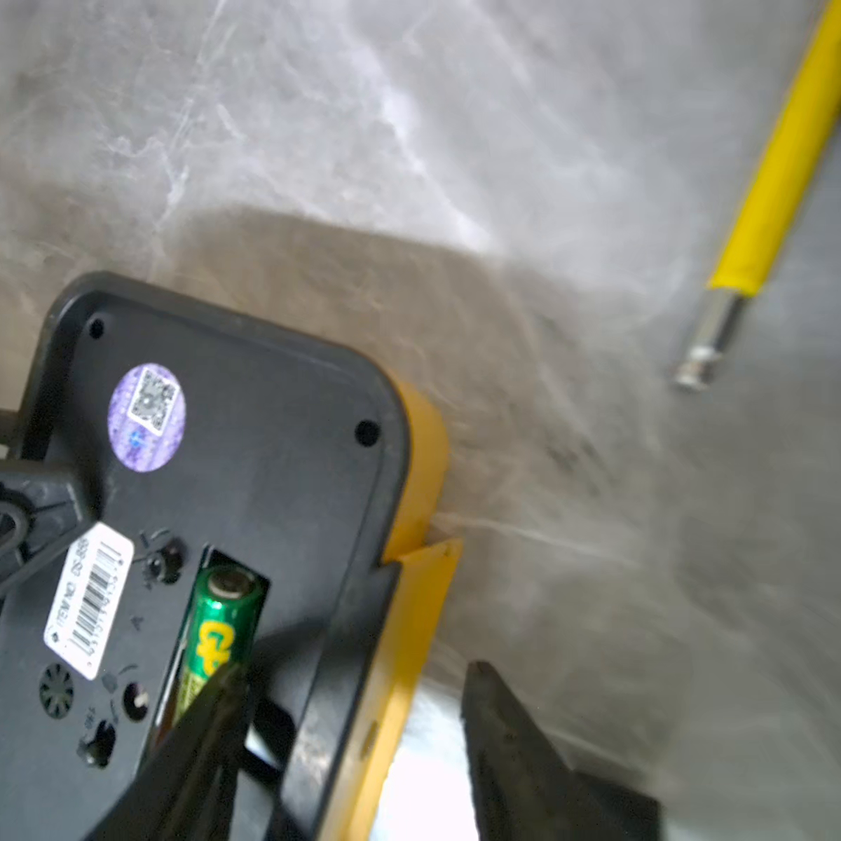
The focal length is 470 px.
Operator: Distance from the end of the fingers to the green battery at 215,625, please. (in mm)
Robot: 30
